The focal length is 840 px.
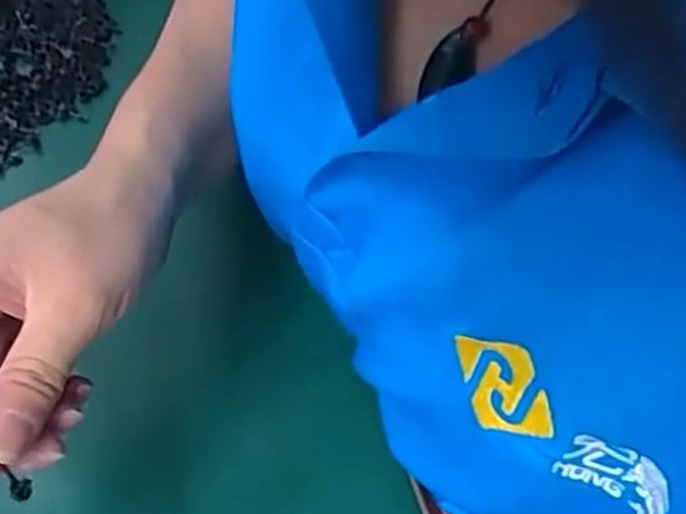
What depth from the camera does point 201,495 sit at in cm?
34.1

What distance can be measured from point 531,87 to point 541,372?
7.2 centimetres

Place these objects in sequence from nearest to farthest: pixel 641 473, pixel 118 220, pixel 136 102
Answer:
pixel 641 473 < pixel 118 220 < pixel 136 102

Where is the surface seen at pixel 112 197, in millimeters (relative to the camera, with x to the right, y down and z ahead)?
(-79, -20, 283)

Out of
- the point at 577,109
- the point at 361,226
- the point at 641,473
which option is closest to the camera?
the point at 577,109

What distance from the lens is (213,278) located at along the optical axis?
38.7 cm

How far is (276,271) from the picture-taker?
38.8 centimetres

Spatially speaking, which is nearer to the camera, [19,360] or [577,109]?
[577,109]

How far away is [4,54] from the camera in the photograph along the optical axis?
1.591 feet

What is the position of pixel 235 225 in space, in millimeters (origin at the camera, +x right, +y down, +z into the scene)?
(-52, -15, 397)

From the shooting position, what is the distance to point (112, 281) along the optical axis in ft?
0.882

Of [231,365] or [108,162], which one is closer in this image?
[108,162]

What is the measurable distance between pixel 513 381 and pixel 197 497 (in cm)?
18.2

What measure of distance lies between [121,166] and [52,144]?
0.583 feet

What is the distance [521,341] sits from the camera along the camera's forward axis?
20.0 cm

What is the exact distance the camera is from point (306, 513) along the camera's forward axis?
33.7cm

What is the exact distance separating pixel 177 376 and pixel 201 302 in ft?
0.118

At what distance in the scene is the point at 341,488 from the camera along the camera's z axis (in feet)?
1.128

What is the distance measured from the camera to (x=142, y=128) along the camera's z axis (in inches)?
12.14

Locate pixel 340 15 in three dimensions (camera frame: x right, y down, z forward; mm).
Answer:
(-1, -62, 219)

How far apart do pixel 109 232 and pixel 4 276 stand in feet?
0.118

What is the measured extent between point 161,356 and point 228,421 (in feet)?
0.142

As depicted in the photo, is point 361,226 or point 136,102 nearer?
point 361,226
